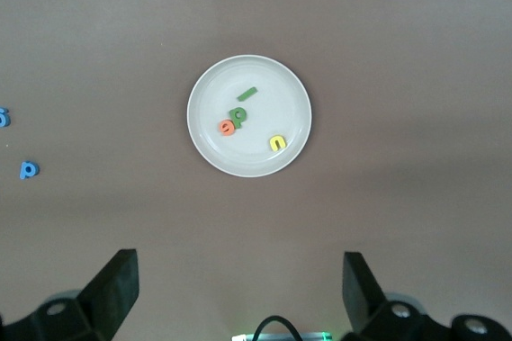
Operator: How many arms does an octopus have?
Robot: Eight arms
Operator: how far is the beige plate at column 213, row 152 off the gripper centerline, left or right? Use cm. Answer in a sentence.
Robot: Measured sideways from the fingers, the position of the beige plate at column 213, row 152 is 7.4 centimetres to the left.
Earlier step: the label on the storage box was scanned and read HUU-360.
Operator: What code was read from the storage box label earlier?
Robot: The label read HUU-360.
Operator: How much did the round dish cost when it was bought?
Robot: Can't tell from the photo
Operator: Estimate how much forward motion is left before the fingertips draw level with the beige plate at column 213, row 152. Use cm. Answer in a sentence.
Robot: The forward offset of the beige plate at column 213, row 152 from the gripper's fingertips along the gripper's pointing direction is 42.0 centimetres.
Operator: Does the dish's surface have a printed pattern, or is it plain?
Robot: It's plain
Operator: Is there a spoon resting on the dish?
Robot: No, there is no spoon on the dish.
